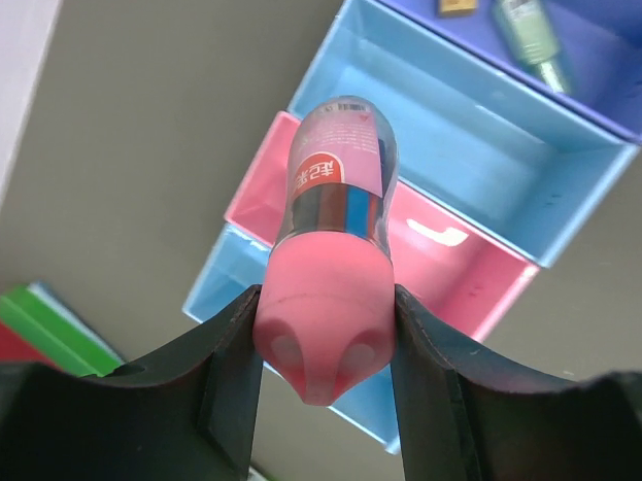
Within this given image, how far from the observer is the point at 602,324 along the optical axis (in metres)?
0.289

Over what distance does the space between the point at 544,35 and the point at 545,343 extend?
21.3 cm

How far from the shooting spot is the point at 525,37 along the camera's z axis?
0.249 metres

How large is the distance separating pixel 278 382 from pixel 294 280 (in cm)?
26.5

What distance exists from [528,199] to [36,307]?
423 millimetres

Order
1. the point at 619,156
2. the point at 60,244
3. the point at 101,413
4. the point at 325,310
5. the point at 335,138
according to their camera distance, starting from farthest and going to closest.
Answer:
the point at 60,244 > the point at 619,156 > the point at 335,138 > the point at 325,310 > the point at 101,413

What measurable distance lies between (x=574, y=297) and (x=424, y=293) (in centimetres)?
10.7

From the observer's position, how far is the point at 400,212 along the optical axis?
0.298m

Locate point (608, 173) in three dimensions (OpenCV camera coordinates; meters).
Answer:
(0.146, -0.034, 0.202)

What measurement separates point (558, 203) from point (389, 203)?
0.469 feet

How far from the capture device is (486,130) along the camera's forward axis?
0.276 meters

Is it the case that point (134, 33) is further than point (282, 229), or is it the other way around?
point (134, 33)

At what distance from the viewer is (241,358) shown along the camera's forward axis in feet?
0.337

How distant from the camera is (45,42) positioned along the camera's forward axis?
330mm

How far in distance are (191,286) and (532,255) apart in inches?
10.37

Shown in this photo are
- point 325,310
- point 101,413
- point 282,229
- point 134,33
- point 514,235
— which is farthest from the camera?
point 134,33

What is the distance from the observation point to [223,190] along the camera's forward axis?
0.325 m

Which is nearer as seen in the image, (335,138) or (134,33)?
(335,138)

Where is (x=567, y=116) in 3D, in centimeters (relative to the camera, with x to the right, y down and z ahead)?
(12.8, -6.4, 20.7)

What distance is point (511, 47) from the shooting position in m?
0.259

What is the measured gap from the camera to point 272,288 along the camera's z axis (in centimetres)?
11.3

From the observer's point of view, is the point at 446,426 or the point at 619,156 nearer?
the point at 446,426

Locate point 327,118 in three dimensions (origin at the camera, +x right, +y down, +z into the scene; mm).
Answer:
(2, -50, 165)
